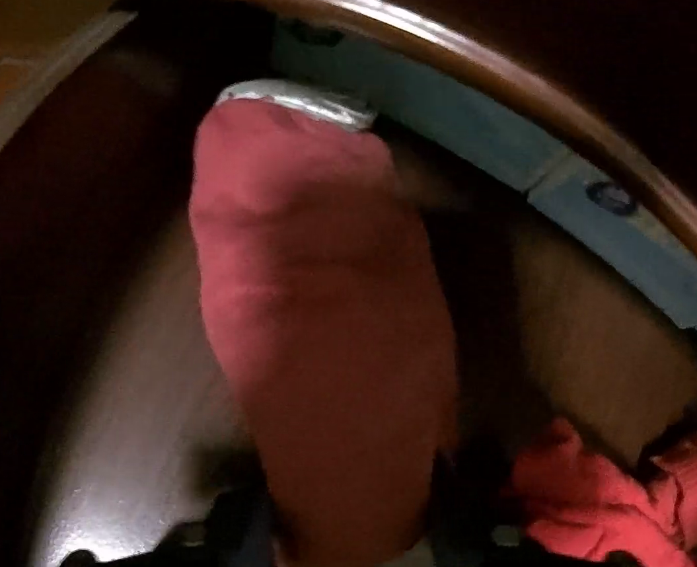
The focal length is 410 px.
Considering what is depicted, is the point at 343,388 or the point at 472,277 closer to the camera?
the point at 343,388

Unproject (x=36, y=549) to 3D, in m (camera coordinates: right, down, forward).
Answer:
(-0.103, 0.079, 0.080)

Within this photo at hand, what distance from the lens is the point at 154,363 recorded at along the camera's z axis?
0.11 meters

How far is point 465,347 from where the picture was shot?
13.6 centimetres

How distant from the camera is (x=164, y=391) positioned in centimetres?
10.8

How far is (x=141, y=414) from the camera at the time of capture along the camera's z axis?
10.4 cm

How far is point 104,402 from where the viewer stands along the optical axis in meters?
0.10

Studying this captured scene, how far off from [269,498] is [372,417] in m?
0.03

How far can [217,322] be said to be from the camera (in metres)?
0.10

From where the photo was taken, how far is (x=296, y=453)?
0.297ft

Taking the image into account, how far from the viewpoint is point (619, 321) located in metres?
0.16

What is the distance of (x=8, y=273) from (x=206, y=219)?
0.05m

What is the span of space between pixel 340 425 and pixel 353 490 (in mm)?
17

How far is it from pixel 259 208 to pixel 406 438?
0.227 ft

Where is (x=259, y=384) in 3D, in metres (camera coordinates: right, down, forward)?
(-0.022, 0.024, 0.093)

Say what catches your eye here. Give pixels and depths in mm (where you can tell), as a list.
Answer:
- dark red underwear roll (316,316): 96 mm
- bright red garment (627,501)

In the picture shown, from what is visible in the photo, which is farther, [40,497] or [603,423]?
[603,423]

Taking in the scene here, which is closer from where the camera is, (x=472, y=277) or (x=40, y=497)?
(x=40, y=497)
